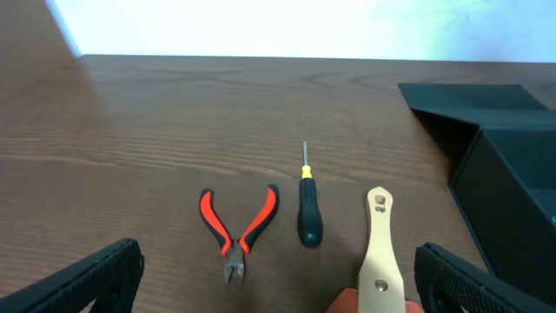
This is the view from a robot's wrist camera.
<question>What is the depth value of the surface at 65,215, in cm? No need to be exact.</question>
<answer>30 cm</answer>
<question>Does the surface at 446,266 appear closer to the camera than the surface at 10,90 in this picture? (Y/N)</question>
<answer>Y</answer>
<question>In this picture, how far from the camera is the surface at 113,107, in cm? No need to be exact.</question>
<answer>47 cm</answer>
